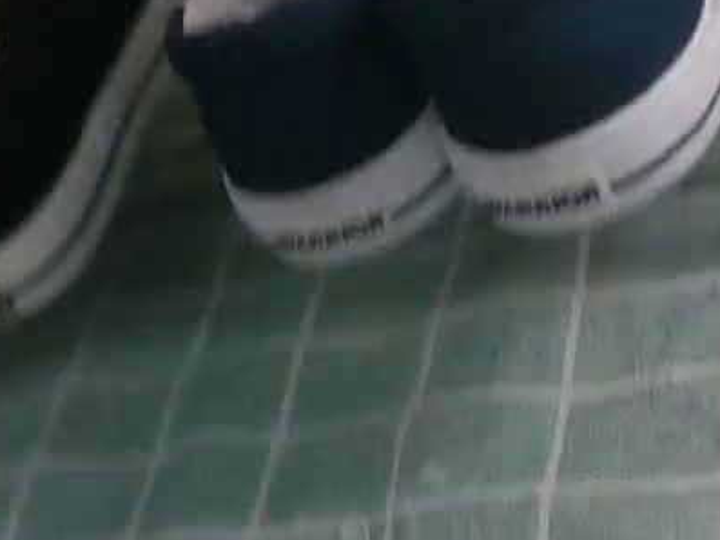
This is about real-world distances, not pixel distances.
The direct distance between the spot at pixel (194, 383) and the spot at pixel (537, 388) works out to 12.7 centimetres.
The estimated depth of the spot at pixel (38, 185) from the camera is 50.8 centimetres.
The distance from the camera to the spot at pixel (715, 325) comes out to 45.8 centimetres.
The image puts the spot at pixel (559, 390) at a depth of 46.6 centimetres.
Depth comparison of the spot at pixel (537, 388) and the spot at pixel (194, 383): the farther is the spot at pixel (194, 383).
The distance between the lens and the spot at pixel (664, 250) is 48.7 centimetres.
